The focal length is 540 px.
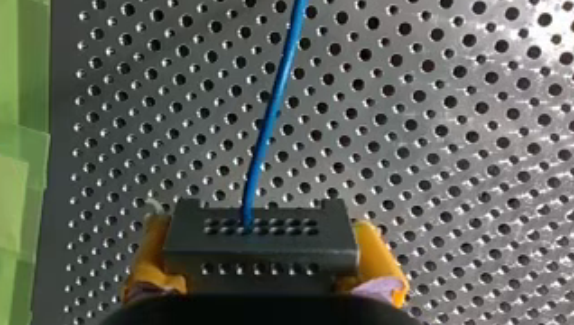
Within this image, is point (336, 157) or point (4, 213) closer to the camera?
point (336, 157)

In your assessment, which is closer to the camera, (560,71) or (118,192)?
(560,71)

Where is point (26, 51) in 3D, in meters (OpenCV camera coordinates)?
(-0.183, -0.078, 0.372)

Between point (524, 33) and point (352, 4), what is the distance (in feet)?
0.350

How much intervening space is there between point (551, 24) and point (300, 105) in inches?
6.30

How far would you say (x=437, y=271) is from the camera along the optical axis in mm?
404

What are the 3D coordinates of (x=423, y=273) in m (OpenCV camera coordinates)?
(0.099, 0.081, 0.406)

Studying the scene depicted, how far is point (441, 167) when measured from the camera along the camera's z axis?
377 mm

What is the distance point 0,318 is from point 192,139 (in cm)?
24.2

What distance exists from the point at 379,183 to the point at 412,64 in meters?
0.085

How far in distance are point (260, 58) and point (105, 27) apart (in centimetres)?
10.8

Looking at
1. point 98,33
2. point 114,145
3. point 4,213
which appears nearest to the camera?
point 98,33

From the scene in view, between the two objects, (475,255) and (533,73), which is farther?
(475,255)

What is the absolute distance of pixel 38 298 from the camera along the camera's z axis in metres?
0.443

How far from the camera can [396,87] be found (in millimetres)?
361

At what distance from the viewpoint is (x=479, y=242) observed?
394 millimetres

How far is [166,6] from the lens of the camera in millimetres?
354

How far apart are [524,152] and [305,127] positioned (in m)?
0.144

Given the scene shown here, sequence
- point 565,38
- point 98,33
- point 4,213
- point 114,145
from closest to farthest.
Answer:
point 565,38 < point 98,33 < point 114,145 < point 4,213

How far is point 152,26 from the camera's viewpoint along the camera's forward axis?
35.9 cm

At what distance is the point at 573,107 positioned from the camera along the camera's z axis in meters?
0.358

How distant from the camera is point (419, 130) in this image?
0.370 m

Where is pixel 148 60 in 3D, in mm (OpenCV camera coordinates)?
(-95, -70, 368)
